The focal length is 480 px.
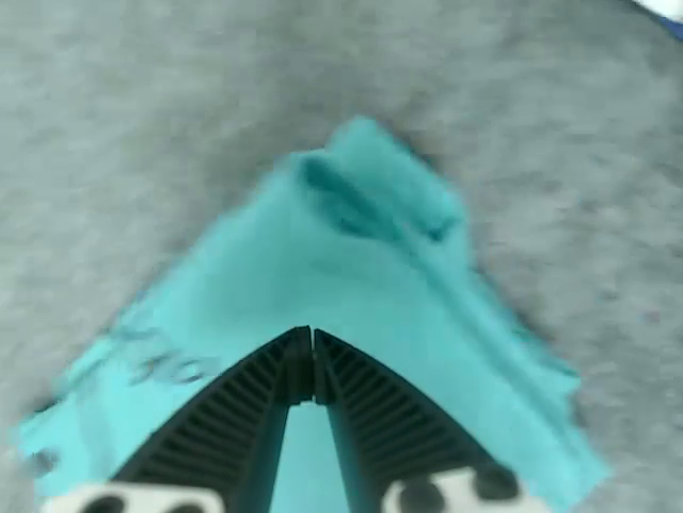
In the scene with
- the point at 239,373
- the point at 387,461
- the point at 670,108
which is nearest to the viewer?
the point at 387,461

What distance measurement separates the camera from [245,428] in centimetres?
9.3

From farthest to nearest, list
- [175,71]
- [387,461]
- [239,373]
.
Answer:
[175,71] → [239,373] → [387,461]

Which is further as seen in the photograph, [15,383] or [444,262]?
[15,383]

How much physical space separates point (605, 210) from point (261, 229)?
12.2 centimetres

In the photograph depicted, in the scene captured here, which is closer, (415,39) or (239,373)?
(239,373)

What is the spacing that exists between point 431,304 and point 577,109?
0.08 meters

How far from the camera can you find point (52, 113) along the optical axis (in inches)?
7.57

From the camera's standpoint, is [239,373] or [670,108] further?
[670,108]

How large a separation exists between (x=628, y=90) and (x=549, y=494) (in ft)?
0.47

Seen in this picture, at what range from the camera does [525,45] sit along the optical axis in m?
0.17

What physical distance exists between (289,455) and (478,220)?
4.39 inches

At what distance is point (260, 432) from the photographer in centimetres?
9.2

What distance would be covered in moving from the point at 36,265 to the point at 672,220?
0.24 m

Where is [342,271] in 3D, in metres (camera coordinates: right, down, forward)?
(0.001, 0.005, 0.175)

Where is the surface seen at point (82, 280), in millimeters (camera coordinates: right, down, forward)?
(-102, 9, 193)

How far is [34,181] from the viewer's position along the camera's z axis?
194 mm

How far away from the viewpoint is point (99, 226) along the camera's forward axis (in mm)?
191

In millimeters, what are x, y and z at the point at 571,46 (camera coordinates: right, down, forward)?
(80, -73, 167)

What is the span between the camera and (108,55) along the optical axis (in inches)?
7.42

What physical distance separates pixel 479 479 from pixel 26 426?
0.649ft

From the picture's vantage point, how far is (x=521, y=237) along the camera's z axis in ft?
0.57

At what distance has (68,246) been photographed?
19.3cm
